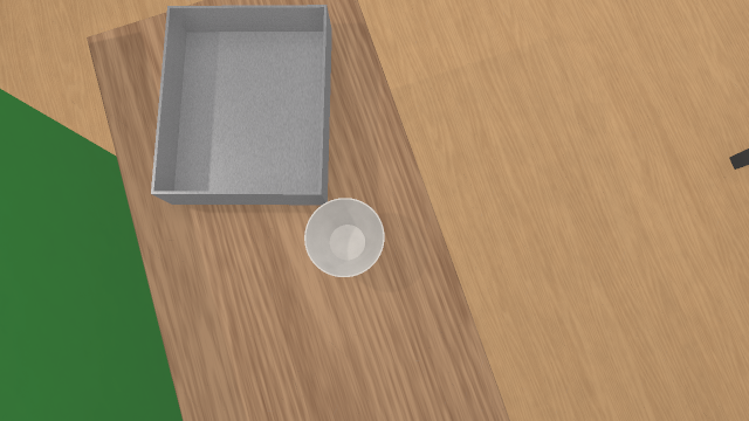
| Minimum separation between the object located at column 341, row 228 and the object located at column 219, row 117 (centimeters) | 1.2 |
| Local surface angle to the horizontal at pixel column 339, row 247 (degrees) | 0 |
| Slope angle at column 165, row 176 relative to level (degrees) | 90 |
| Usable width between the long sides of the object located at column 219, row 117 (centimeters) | 28.0 |
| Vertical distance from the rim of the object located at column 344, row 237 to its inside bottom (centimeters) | 6.6 |
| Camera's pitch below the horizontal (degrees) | 79 |
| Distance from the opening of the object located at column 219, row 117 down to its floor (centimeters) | 8.5 |
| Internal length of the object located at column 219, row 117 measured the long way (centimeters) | 34.0 |
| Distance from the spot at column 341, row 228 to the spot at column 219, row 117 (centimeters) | 31.7 |
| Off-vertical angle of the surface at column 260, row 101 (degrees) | 90 |
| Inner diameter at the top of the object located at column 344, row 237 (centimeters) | 13.1 |
